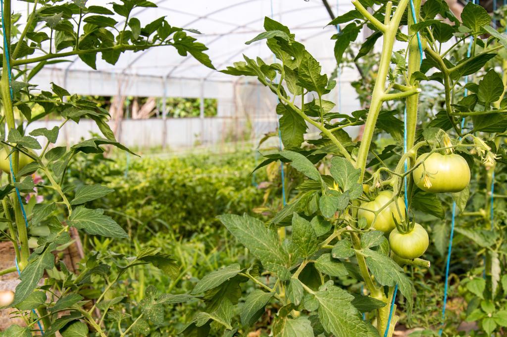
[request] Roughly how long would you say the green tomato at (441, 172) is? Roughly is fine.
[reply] 7 cm
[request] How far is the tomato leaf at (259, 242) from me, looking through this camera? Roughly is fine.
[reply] 81 cm
